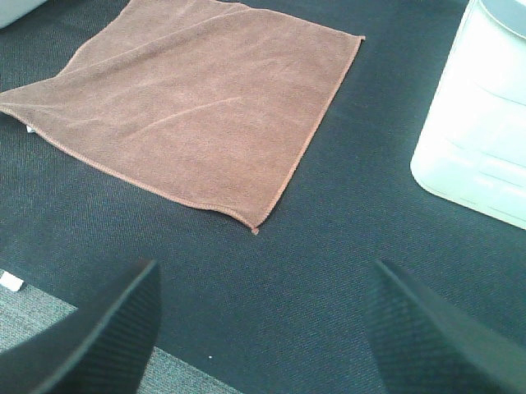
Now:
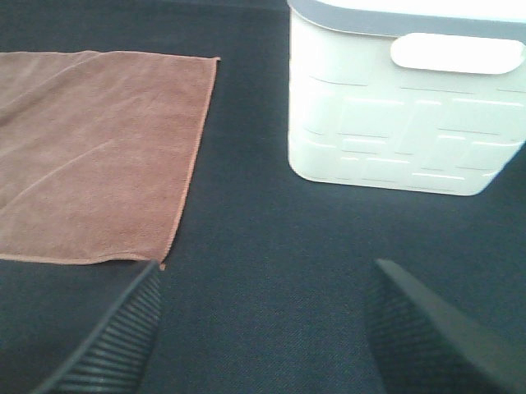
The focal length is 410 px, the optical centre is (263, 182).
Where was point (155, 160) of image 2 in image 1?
[275, 127]
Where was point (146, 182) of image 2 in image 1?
[261, 146]
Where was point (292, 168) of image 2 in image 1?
[412, 173]
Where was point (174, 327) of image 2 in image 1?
[253, 293]
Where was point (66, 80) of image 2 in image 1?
[213, 28]
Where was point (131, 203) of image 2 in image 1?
[243, 162]
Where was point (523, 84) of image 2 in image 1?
out of view
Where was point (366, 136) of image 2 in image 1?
[513, 163]
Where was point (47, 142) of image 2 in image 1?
[183, 83]
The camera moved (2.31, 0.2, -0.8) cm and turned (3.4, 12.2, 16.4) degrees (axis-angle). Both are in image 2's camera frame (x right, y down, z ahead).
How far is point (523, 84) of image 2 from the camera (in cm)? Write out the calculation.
Same point in image 1: out of view, so can't triangulate
Depth by eye ≈ 32.3 cm
